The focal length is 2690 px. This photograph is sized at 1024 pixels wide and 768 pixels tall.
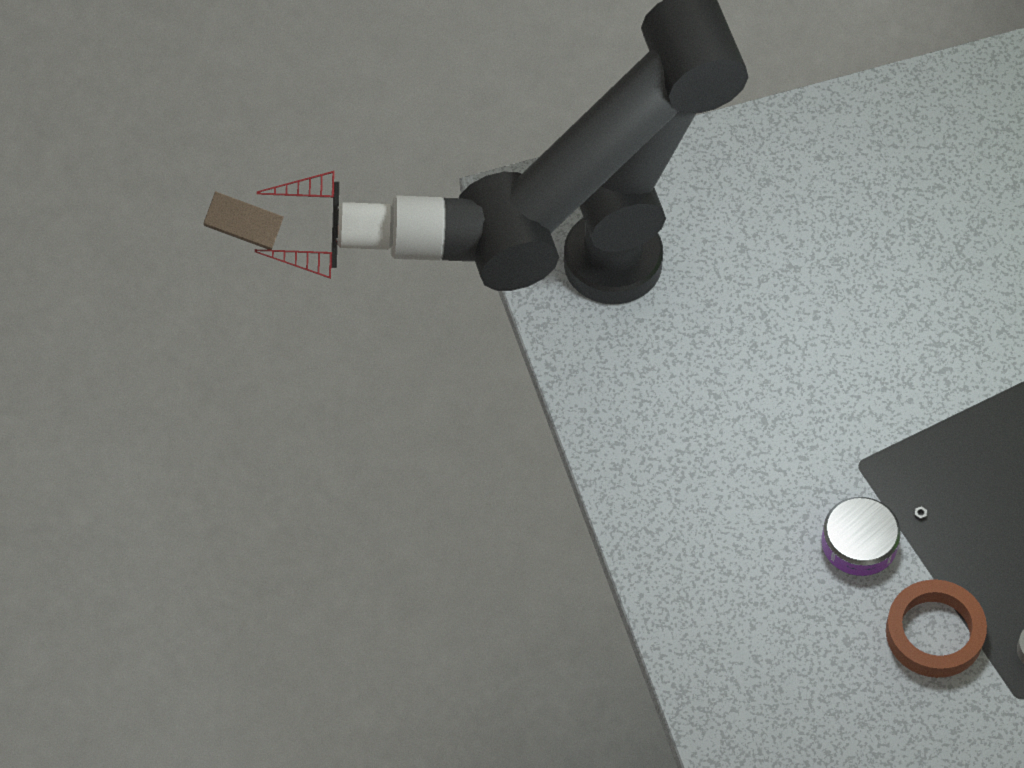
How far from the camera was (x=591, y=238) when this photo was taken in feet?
9.964

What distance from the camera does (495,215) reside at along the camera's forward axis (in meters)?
2.893

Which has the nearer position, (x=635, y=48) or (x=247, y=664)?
(x=247, y=664)

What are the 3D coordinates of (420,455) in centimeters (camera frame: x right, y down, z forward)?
(-13.6, 10.7, 401.4)

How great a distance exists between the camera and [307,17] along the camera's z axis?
4442 mm

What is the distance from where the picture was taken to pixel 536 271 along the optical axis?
292.6 cm

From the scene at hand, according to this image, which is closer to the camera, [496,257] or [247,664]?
[496,257]

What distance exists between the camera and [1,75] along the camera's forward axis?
14.393ft

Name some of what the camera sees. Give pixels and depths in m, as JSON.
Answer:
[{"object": "can", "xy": [860, 536], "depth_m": 2.961}]

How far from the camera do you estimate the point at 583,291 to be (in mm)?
3155

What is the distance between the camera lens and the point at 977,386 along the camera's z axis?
10.164ft

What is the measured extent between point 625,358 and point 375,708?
89.9cm

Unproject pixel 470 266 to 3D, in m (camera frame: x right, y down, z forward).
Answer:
(-0.065, -0.183, 4.186)

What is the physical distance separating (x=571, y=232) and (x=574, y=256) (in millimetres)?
34

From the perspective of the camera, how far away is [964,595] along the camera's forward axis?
9.627 feet

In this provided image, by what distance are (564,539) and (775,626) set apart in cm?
101.8

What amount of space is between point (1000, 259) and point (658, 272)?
1.338ft

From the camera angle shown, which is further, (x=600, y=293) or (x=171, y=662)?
(x=171, y=662)
